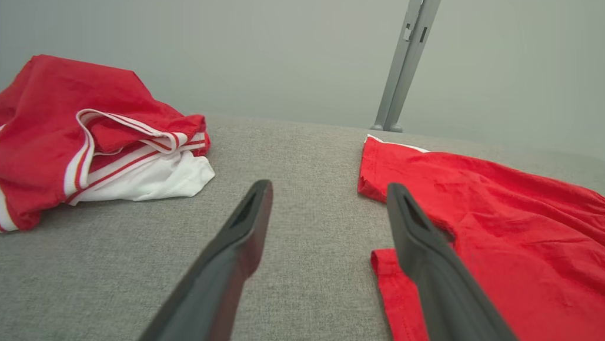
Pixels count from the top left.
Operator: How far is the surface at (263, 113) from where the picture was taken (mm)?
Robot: 677
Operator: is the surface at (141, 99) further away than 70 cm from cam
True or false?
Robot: False.
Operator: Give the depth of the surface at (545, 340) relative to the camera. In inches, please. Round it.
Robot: 7
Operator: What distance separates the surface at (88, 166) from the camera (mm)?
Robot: 220
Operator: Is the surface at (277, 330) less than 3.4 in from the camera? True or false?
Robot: False.
